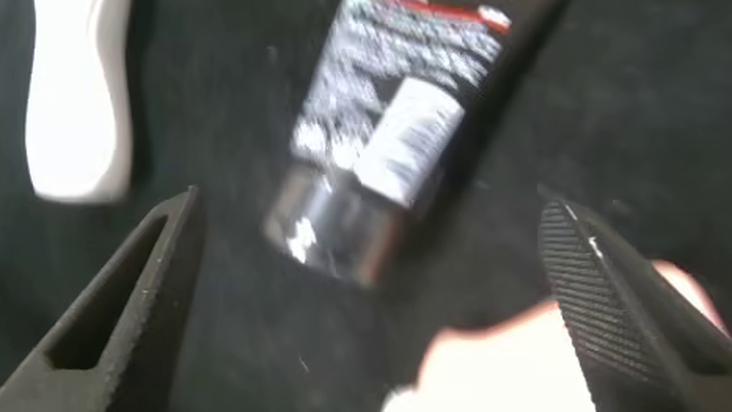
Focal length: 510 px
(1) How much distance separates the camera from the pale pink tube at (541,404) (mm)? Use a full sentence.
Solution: Along the camera's viewing axis, the pale pink tube at (541,404) is 165 millimeters out.
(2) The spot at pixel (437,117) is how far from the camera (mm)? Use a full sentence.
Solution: From where the picture was taken, the spot at pixel (437,117) is about 164 millimeters away.
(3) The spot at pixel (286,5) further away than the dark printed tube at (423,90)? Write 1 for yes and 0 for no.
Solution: 1
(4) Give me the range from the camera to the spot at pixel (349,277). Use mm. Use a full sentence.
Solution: The spot at pixel (349,277) lies at roughly 169 millimeters from the camera.
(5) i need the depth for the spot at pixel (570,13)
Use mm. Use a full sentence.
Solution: The estimated depth of the spot at pixel (570,13) from the camera is 178 millimeters.
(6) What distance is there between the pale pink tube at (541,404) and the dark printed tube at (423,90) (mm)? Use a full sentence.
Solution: distance from the pale pink tube at (541,404) to the dark printed tube at (423,90) is roughly 108 millimeters
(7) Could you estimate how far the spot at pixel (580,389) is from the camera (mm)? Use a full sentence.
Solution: In camera coordinates, the spot at pixel (580,389) has a depth of 160 millimeters.
